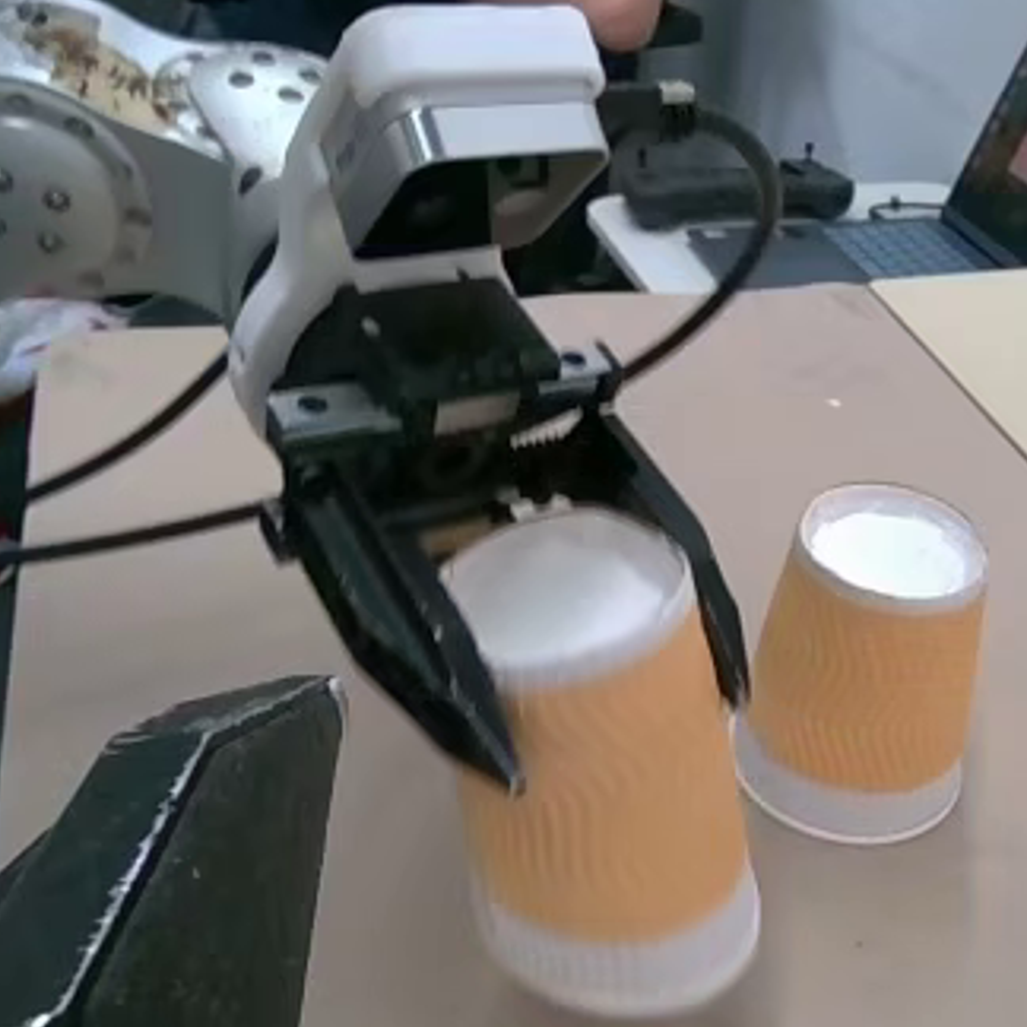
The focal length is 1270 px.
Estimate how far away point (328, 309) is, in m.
0.26
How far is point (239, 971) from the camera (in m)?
0.07
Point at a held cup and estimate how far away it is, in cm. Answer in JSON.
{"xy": [594, 762], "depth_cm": 25.7}
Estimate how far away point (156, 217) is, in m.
0.30
